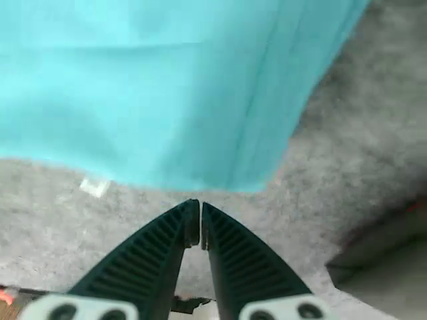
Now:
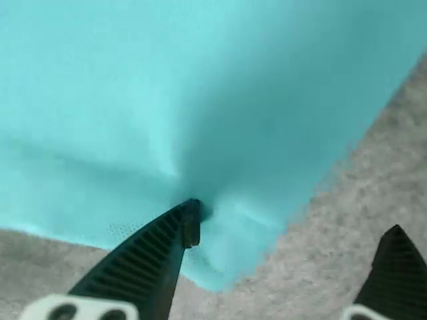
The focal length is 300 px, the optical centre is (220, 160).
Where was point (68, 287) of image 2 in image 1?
out of view
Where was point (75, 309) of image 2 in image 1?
on the gripper
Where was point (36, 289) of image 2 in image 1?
out of view
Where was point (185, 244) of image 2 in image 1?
on the gripper
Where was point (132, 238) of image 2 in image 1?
on the gripper
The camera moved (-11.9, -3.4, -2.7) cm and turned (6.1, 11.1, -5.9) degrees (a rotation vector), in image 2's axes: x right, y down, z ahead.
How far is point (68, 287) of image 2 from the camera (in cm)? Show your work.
Match in image 1: out of view, so can't triangulate
Estimated depth ≈ 19.1 cm
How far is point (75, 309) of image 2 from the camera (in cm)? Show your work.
Match in image 1: it moves with the camera, so can't triangulate
Estimated depth ≈ 7.0 cm
